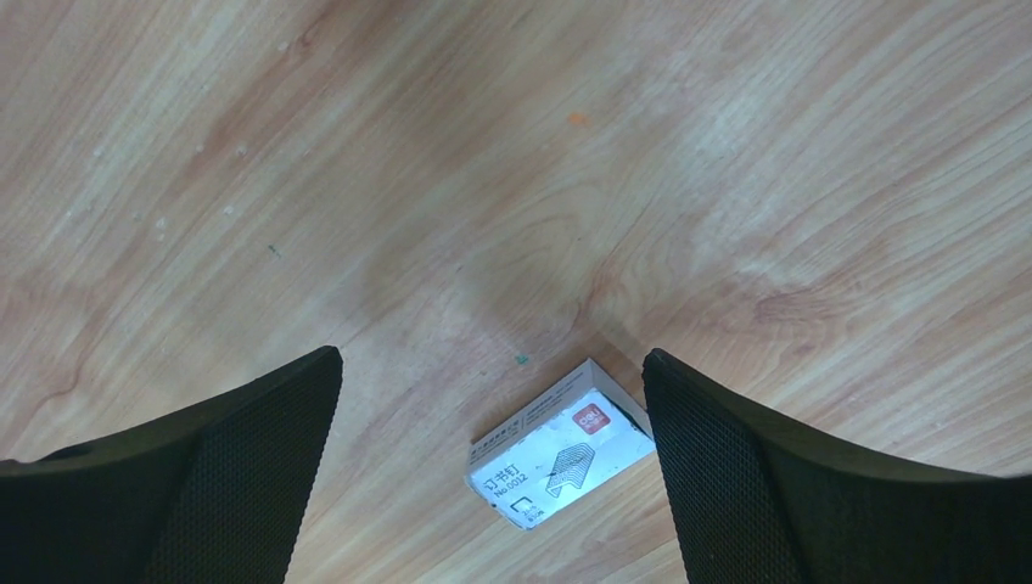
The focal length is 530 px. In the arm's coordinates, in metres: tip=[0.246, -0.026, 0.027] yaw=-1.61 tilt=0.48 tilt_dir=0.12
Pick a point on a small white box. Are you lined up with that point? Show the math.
Small white box: at (575, 437)
Going straight down, the gripper lands at: (496, 334)
Gap right in the picture ≈ 0.025 m
Gap up in the picture ≈ -0.025 m
Picture right, in the arm's axes = (cos(yaw), sin(yaw)) = (cos(-1.61), sin(-1.61)) = (-0.039, -0.999)
Picture up, in the arm's axes = (-sin(yaw), cos(yaw)) = (0.999, -0.039)
Move = gap right · picture right + gap up · picture up = 0.025 · (-0.039, -0.999) + (-0.025) · (0.999, -0.039) = (-0.026, -0.024) m
Target = tip + move = (0.246, -0.026) + (-0.026, -0.024) = (0.220, -0.050) m
Distance to move = √((-0.026)² + (-0.024)²) = 0.035 m
Lined up (within 0.02 m)? 0.035 ≥ 0.02, so no
